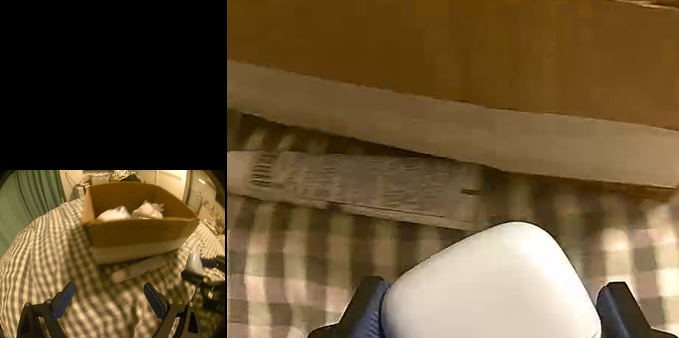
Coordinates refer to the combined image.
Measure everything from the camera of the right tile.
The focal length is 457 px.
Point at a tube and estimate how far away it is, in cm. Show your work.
Pixel: (356, 184)
Edges: (345, 212), (353, 154)
Size in pixels = sqrt((353 - 345)^2 + (212 - 154)^2) = 59 px
True size ≈ 2.5 cm
Distance = focal length * true size / size in pixels = 457 * 2.5 / 59 = 19.4 cm
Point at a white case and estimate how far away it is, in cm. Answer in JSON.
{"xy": [497, 329], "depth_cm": 10.2}
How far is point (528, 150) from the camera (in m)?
0.160
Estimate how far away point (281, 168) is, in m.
0.186
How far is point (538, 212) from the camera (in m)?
0.175
